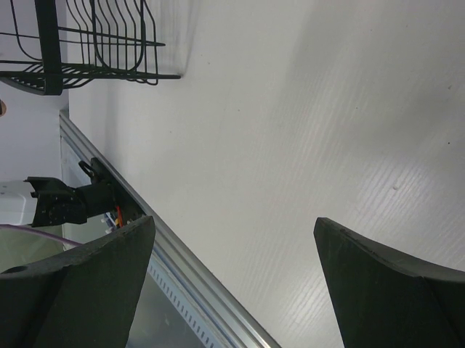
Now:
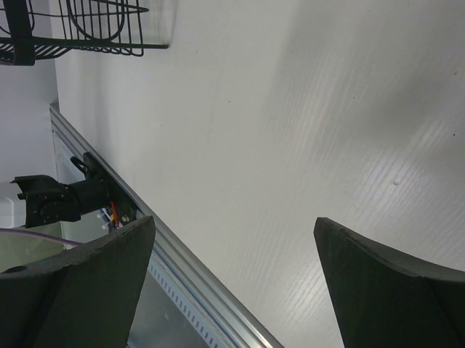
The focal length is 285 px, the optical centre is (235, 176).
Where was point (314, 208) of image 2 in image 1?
[318, 212]
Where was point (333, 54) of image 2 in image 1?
[338, 68]
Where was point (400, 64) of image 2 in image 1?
[400, 77]
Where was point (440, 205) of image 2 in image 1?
[437, 208]
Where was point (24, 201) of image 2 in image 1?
[36, 199]
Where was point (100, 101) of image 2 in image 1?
[111, 108]
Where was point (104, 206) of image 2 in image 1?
[109, 210]
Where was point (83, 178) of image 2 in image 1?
[89, 183]
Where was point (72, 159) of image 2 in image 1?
[80, 163]
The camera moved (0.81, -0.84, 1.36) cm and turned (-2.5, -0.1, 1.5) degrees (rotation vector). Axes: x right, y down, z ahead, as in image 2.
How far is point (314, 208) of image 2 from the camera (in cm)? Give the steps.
Match in image 1: (318, 212)
Lens distortion: small
Without the rotation = (318, 212) rotated by (2.5, 0.1, -1.5) degrees = (319, 197)
Shift in y = 197 - 208 = -11 px
Pixels from centre = 197 - 176 = 21 px
Depth = (focal length * move down - pixels from centre * move ahead) / shift = (285 * (-0.84) - 21 * 1.36) / (-11) = (-239.4 - 28.56) / (-11) = -267.96 / (-11) = 24.4 cm
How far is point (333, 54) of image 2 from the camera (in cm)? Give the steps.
Match in image 1: (338, 68)
Lens distortion: small
Without the rotation = (338, 68) rotated by (2.5, 0.1, -1.5) degrees = (337, 51)
Shift in x = 337 - 333 = 4 px, too small to triangulate
Depth by eye ≈ 19.9 cm
